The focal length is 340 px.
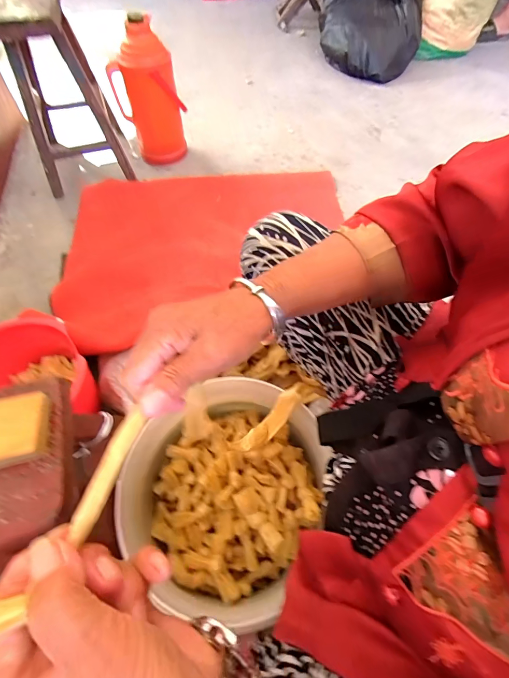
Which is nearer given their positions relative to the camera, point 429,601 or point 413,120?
point 429,601

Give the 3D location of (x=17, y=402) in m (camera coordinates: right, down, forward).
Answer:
(-0.180, 0.047, 0.261)

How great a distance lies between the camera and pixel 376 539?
284 mm

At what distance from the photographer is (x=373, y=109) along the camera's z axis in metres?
1.421

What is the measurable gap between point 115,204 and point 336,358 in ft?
2.753

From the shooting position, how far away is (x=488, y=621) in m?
0.204

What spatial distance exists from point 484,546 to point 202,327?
0.216m

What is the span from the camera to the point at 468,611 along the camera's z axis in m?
0.208

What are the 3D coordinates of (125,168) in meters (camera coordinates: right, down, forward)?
(-0.416, -0.550, 1.065)

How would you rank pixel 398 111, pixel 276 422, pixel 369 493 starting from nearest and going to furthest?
pixel 369 493, pixel 276 422, pixel 398 111

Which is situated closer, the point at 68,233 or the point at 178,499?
the point at 178,499

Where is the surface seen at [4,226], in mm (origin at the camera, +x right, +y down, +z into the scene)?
(-739, -336, 989)

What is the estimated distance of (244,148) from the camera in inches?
47.62

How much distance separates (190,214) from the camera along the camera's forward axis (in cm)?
96.2

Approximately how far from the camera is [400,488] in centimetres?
24.1

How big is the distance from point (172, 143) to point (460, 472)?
1.347 meters

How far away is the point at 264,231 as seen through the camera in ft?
1.309

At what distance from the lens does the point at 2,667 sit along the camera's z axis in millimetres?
149

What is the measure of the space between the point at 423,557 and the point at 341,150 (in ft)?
4.477

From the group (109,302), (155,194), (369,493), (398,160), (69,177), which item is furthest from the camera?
(398,160)

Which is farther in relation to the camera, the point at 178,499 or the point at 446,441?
the point at 178,499

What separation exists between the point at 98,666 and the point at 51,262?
103.1 centimetres

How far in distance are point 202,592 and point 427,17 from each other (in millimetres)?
2490
